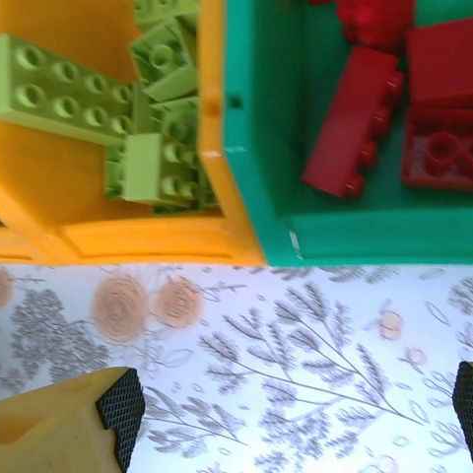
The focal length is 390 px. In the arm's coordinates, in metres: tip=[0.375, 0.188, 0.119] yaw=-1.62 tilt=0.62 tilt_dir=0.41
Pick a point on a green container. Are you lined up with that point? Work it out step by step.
Green container: pixel (287, 53)
Spot straight below the gripper: (359, 327)
Offset right in the picture ≈ -0.020 m
Offset up in the picture ≈ 0.125 m
Picture right, in the arm's axes = (cos(yaw), sin(yaw)) = (cos(-1.62), sin(-1.62)) = (-0.049, -0.999)
Picture up, in the arm's axes = (-sin(yaw), cos(yaw)) = (0.999, -0.049)
Move = offset right × picture right + offset up × picture up = -0.020 × (-0.049, -0.999) + 0.125 × (0.999, -0.049) = (0.126, 0.014) m
Goal = tip + move = (0.375, 0.188) + (0.126, 0.014) = (0.501, 0.202) m
Distance to move = √(0.126² + 0.014²) = 0.127 m
Lined up (within 0.02 m)? 0.127 ≥ 0.02, so no
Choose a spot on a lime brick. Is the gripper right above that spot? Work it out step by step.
Lime brick: pixel (35, 89)
Spot straight below the gripper: (359, 327)
Offset right in the picture ≈ -0.119 m
Offset up in the picture ≈ 0.107 m
Picture right, in the arm's axes = (cos(yaw), sin(yaw)) = (cos(-1.62), sin(-1.62)) = (-0.049, -0.999)
Picture up, in the arm's axes = (-sin(yaw), cos(yaw)) = (0.999, -0.049)
Move = offset right × picture right + offset up × picture up = -0.119 × (-0.049, -0.999) + 0.107 × (0.999, -0.049) = (0.113, 0.114) m
Goal = tip + move = (0.375, 0.188) + (0.113, 0.114) = (0.488, 0.302) m
Distance to move = √(0.113² + 0.114²) = 0.161 m
Lined up (within 0.02 m)? 0.161 ≥ 0.02, so no
